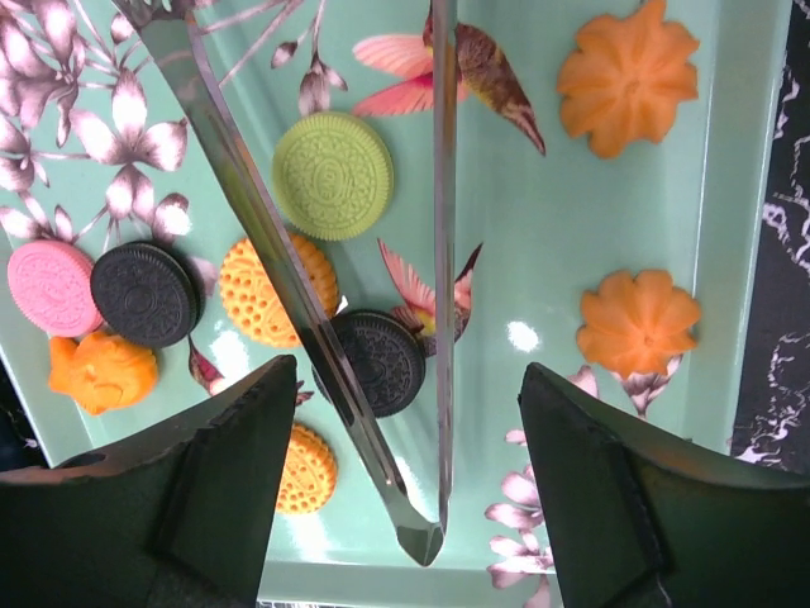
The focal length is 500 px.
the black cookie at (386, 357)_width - 1.1 inches
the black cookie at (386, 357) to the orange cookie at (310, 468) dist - 2.7 inches
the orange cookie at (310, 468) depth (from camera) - 8.8 inches
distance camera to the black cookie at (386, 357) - 7.6 inches
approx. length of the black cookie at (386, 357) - 1.7 inches
